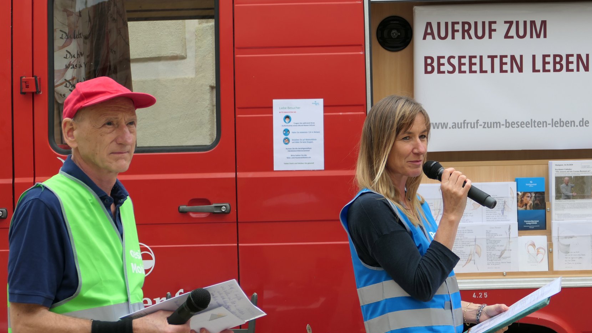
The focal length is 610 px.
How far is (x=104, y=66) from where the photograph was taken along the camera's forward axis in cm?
302

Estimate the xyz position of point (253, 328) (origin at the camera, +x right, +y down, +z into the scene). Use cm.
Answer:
(-20, 77, 288)

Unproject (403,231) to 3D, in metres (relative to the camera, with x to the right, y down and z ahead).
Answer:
(0.32, 0.19, 1.81)

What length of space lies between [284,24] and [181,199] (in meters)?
0.98

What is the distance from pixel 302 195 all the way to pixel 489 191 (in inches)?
37.4

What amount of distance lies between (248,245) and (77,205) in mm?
1393

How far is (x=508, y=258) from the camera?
3027 mm

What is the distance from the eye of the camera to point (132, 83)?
303cm

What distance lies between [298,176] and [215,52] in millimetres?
727

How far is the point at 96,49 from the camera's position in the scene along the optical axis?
303 cm

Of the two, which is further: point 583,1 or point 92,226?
point 583,1

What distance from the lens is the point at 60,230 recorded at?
152 cm

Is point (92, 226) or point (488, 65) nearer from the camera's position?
point (92, 226)

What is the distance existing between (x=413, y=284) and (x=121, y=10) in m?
2.06

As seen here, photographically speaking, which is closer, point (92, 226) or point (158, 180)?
point (92, 226)

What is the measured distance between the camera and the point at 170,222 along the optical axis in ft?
9.53

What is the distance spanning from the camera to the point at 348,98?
2.92 meters

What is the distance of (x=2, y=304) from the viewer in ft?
9.57

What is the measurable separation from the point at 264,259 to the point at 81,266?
145 centimetres

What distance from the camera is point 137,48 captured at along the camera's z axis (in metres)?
3.03

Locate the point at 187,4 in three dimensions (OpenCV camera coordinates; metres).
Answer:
(-0.53, -0.80, 2.98)
